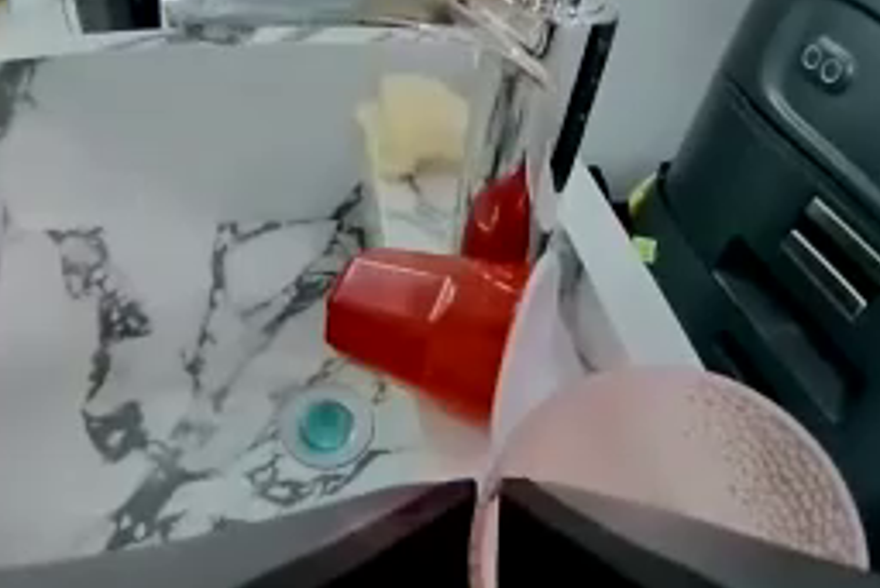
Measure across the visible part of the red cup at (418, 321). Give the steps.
Real span: about 5.2 cm
Opposite edges: (402, 384), (437, 254)
Span in the image = sqrt((437 - 402)^2 + (384 - 254)^2) = 135 px
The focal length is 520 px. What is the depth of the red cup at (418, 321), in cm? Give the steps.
Distance from the camera = focal length * real span / span in the image = 520 * 5.2 / 135 = 20.0 cm
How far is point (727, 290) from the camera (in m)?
0.596
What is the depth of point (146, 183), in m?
0.412
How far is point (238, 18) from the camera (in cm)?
15.1
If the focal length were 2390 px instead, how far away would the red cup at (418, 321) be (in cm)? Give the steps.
Distance from the camera = focal length * real span / span in the image = 2390 * 5.2 / 135 = 92.1 cm
